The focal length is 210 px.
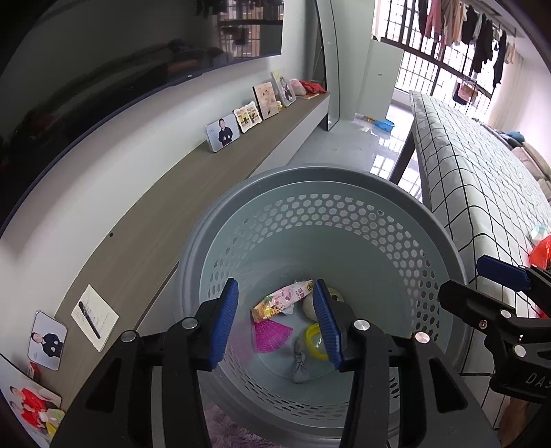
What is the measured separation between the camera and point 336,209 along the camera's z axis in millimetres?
259

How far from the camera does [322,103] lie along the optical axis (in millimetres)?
1298

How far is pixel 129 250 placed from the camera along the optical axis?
515 millimetres

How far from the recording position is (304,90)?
125.2cm

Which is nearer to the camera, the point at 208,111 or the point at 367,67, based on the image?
the point at 208,111

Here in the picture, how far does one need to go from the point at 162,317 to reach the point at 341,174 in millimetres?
556

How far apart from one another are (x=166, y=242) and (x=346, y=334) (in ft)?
1.88

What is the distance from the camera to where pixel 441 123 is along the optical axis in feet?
1.13

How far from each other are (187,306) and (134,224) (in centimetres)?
59.4

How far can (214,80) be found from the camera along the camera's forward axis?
71.0 centimetres

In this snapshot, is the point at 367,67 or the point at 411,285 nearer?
the point at 411,285

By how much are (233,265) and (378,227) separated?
184 mm

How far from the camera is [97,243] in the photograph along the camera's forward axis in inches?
20.06

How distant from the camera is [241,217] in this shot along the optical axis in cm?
20.7

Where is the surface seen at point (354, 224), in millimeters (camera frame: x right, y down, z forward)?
(106, -8, 268)

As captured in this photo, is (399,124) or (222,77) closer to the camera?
(222,77)

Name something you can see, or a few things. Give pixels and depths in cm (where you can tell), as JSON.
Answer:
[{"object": "checked bed", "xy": [482, 179]}, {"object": "laundry basket", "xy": [344, 207], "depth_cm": 25.4}]

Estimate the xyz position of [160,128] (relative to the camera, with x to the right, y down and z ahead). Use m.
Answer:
(-0.403, -0.360, 0.603)
